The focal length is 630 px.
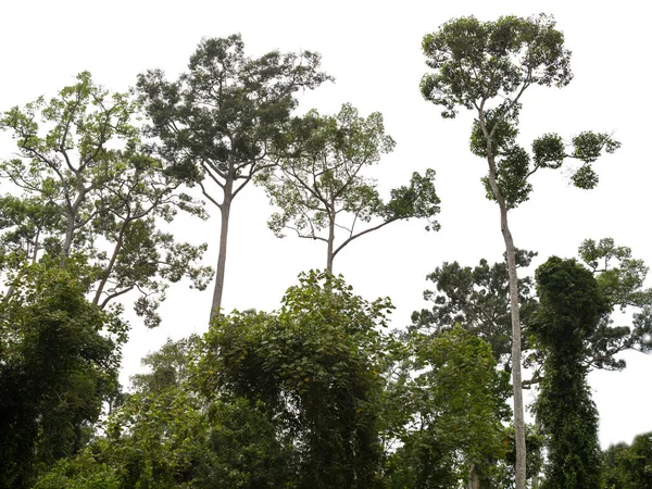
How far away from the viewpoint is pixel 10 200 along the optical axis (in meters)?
27.3

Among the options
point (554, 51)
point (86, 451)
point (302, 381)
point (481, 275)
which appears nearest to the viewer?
point (302, 381)

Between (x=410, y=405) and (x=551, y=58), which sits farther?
(x=551, y=58)

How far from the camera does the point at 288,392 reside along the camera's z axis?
10.9 m

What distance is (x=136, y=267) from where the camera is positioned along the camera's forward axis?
27.8m

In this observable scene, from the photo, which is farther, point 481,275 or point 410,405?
point 481,275

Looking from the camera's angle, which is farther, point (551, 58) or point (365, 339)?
point (551, 58)

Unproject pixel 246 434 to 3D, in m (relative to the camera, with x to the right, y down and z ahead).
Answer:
(-1.32, 3.13, 10.34)

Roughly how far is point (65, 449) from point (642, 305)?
25869 mm

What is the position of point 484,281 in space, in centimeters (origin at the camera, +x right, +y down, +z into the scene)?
(844, 200, 3344)

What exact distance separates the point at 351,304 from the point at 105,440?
5.18 metres

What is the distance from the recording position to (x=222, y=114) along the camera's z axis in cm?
2380

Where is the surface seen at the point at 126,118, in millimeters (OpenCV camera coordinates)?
(-8195, -5158, 25750)

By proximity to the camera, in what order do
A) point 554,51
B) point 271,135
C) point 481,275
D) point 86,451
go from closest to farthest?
1. point 86,451
2. point 554,51
3. point 271,135
4. point 481,275

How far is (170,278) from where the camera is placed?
28.1 metres

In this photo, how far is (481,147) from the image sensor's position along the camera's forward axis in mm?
20516

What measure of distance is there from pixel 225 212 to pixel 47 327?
452 inches

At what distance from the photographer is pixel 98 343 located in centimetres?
1306

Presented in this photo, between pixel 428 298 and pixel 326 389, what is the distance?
2408 centimetres

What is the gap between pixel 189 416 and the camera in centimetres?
1127

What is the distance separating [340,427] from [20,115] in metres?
20.3

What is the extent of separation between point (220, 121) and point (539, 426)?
691 inches

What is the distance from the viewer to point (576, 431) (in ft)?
66.4
